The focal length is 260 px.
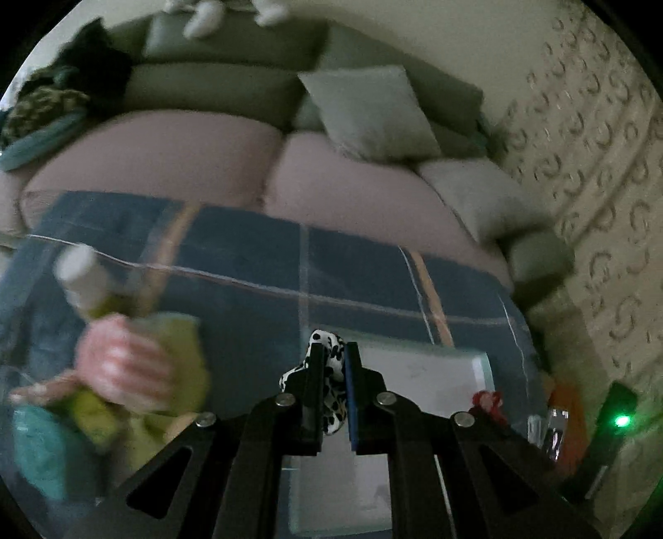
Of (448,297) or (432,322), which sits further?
(448,297)

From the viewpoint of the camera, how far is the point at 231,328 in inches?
11.08

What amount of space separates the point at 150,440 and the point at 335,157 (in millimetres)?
734

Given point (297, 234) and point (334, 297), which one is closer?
point (334, 297)

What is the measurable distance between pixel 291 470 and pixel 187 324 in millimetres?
190

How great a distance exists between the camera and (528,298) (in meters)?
0.783

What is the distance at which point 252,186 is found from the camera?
0.509 meters

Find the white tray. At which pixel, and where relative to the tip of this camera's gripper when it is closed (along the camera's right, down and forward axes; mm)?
(435, 368), offset (156, 89, 209)

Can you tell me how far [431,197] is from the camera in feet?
2.265

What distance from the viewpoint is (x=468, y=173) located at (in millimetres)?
682

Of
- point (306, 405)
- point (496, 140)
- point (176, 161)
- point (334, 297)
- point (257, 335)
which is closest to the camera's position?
point (306, 405)

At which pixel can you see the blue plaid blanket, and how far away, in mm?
(289, 265), 369 mm

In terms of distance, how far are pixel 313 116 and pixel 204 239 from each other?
2.297ft

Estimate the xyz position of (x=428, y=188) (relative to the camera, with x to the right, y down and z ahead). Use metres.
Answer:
(0.313, -0.310, 0.729)

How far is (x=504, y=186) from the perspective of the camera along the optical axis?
2.087 feet

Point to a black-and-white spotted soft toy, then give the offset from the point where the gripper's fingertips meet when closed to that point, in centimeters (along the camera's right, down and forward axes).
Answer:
[331, 365], offset (0.1, 0.3, -1.6)

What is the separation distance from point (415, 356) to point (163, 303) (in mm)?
346

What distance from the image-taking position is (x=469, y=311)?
443 mm

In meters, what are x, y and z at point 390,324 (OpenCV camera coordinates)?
(0.088, 0.058, 0.367)

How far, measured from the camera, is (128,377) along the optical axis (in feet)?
0.520

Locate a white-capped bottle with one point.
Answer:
(83,277)
